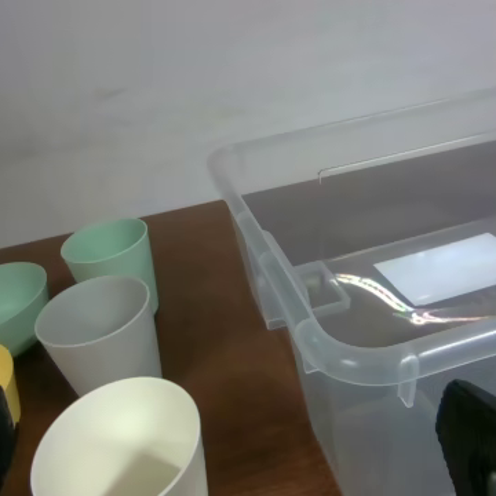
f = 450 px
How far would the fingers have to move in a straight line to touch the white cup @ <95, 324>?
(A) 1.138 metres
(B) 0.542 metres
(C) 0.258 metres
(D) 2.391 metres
C
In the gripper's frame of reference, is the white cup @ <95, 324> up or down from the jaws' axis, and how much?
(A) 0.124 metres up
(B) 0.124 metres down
B
